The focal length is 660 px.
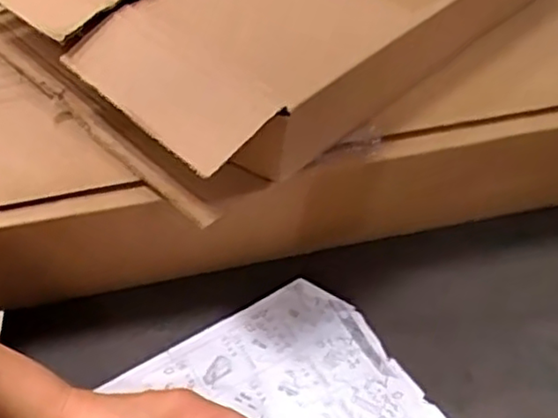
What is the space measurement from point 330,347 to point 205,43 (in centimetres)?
22.8

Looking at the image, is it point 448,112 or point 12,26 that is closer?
point 448,112

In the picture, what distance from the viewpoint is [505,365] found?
485mm

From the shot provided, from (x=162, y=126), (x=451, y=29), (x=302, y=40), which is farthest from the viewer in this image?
(x=451, y=29)

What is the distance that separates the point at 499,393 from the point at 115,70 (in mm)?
329

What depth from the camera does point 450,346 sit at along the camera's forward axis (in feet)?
1.604

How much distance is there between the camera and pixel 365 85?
0.410 metres

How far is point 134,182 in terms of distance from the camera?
0.413m

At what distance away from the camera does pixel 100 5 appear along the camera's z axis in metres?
0.422

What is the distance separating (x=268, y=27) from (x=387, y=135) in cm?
10.9

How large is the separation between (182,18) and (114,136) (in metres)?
0.090

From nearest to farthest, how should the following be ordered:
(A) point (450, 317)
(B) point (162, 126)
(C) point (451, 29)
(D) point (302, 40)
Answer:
(B) point (162, 126) < (D) point (302, 40) < (C) point (451, 29) < (A) point (450, 317)

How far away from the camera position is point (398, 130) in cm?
45.6

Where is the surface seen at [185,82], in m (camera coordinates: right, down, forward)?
(-0.055, -0.074, 0.383)

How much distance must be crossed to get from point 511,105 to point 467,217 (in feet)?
0.335

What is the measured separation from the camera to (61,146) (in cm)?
43.1

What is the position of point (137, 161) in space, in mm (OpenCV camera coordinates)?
(-92, -31, 420)

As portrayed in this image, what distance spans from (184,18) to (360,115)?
12.9 cm

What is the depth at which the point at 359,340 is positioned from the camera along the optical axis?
1.586 feet

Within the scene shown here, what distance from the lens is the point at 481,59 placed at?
491 mm

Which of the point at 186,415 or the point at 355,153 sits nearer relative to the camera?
the point at 186,415

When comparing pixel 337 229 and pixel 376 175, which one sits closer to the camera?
pixel 376 175

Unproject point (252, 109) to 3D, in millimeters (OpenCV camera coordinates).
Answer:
(-15, -55, 364)
